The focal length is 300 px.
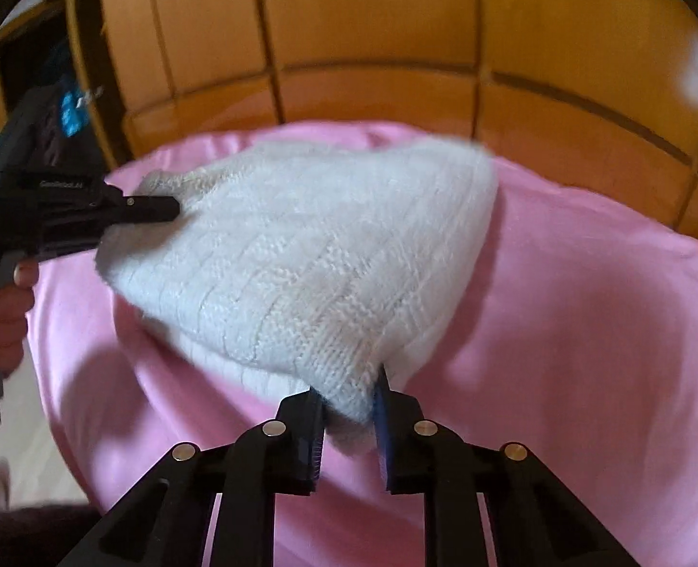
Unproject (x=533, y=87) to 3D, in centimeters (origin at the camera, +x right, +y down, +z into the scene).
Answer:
(25.4, -27.7, 28.0)

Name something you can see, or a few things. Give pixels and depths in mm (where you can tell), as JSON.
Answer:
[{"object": "bed sheet", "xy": [590, 340], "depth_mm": 160}, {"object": "knitted garment", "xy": [311, 263], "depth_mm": 132}, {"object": "wooden panelled wall", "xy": [374, 36]}]

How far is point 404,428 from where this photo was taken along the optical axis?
0.246ft

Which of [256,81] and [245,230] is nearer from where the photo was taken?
[245,230]

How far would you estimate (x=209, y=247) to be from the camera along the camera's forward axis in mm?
151

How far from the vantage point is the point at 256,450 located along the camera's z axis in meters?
0.063

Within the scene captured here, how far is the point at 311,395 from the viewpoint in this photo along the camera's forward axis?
0.313 feet

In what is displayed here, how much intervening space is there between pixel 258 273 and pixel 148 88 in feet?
3.121

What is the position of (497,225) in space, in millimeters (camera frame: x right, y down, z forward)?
(141, -56, 252)

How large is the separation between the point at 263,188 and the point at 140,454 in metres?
0.199

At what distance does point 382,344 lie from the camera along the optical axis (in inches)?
4.41

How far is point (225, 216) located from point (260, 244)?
0.155 ft

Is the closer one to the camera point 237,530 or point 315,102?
point 237,530

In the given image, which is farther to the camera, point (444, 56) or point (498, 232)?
point (444, 56)

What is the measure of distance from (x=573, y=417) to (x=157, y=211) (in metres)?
0.300

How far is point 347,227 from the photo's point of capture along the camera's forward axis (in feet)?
0.500

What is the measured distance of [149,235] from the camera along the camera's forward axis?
16.4 centimetres

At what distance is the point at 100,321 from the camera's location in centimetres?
21.7
